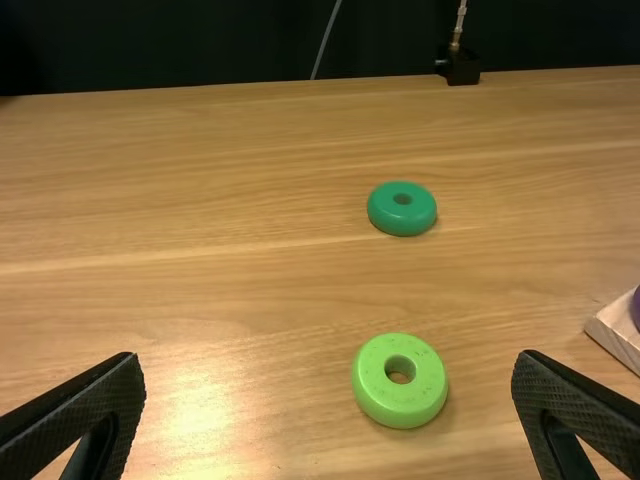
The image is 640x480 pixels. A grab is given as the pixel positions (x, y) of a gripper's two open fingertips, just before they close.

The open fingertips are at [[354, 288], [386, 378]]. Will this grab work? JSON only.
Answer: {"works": false, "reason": "finger_hits_object"}

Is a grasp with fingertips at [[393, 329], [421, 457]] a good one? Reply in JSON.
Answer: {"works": true}

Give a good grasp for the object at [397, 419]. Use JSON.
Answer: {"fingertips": [[334, 365], [462, 408]]}

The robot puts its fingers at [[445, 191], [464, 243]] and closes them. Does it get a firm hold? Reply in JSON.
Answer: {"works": false, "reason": "misses"}

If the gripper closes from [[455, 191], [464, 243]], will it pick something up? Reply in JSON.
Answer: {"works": false, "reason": "misses"}

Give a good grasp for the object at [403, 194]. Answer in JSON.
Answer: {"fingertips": [[354, 207], [447, 221]]}

